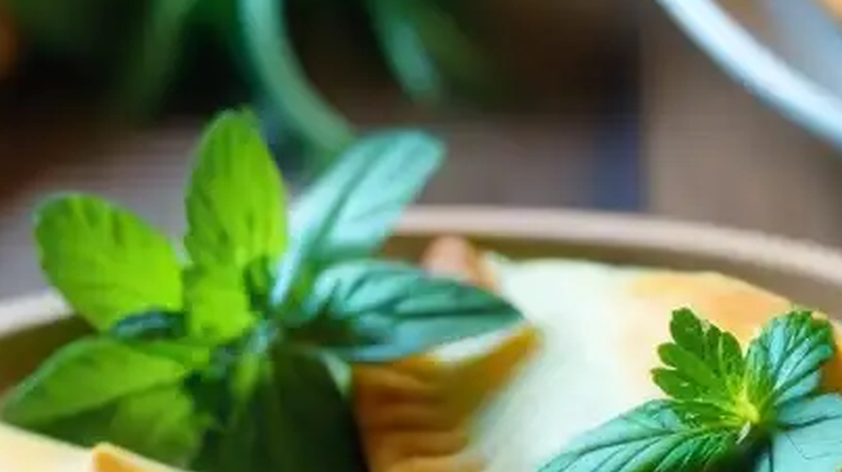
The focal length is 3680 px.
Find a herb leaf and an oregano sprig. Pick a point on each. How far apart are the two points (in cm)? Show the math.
Herb leaf: pixel (717, 429), depth ≈ 50.7 cm
Oregano sprig: pixel (245, 318), depth ≈ 55.5 cm
Offset in the image plane ≈ 7.0 cm
Depth offset = 55.5 − 50.7 = 4.8 cm
Distance = √(offset in the image plane² + depth offset²) = √(7.0² + 4.8²) = 8.5 cm
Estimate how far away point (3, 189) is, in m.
0.700
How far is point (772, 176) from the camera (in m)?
0.691
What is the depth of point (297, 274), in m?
0.557
